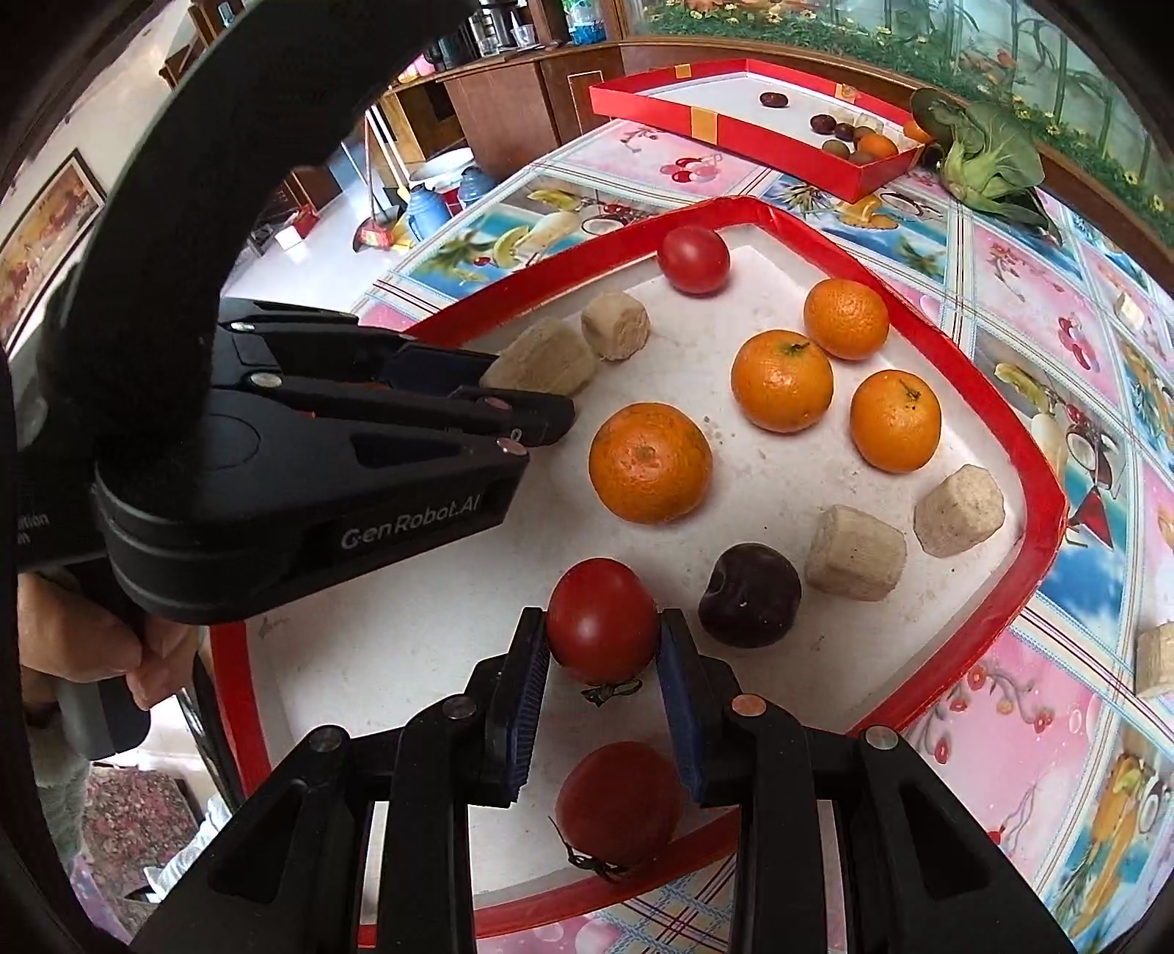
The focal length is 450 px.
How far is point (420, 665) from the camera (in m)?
0.14
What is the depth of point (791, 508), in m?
0.14
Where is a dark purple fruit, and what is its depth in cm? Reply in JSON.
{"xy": [748, 596], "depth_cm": 10.9}
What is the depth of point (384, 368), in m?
0.13
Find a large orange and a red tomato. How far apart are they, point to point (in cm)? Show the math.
Large orange: at (650, 461), depth ≈ 12.1 cm
Red tomato: at (602, 621), depth ≈ 10.4 cm
Offset in the image plane ≈ 4.1 cm
Depth offset = 12.1 − 10.4 = 1.7 cm
Distance = √(offset in the image plane² + depth offset²) = √(4.1² + 1.7²) = 4.4 cm
